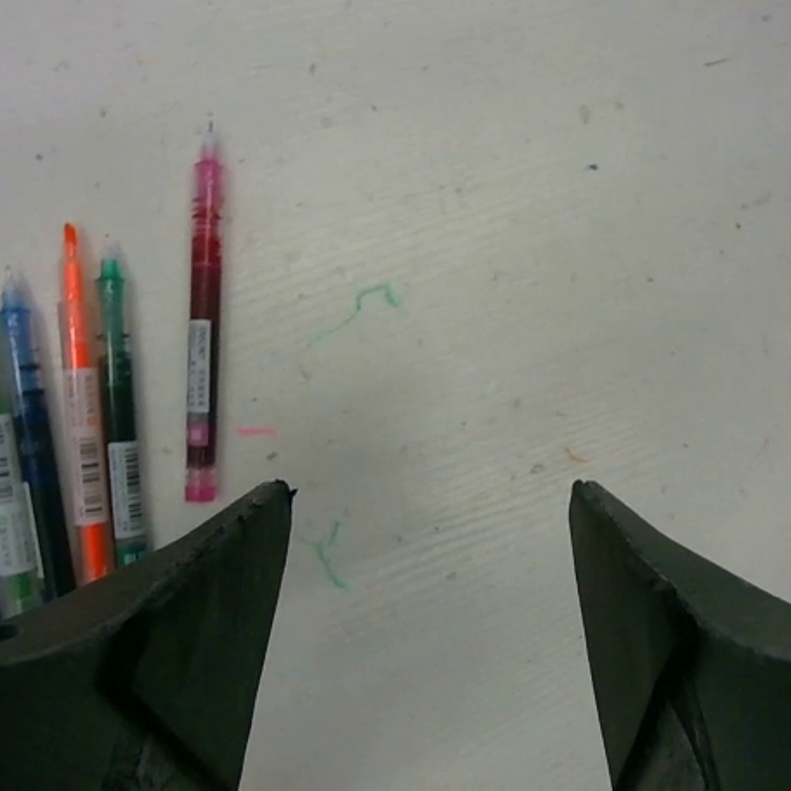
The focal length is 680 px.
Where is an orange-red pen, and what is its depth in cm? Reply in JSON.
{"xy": [78, 365], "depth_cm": 20.8}
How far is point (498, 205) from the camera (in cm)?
24.8
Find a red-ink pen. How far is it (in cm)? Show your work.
Position in the image: (202, 392)
Endpoints: (200, 502), (208, 127)
Apparent span = sqrt((208 - 200)**2 + (502 - 127)**2) = 375 px
Actual span ~ 12.3 cm
Distance from the camera = focal length * actual span / apparent span = 680 * 12.3 / 375 = 22.3 cm
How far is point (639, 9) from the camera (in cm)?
26.2
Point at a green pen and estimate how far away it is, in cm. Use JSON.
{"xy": [6, 491], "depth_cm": 20.1}
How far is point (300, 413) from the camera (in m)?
0.231
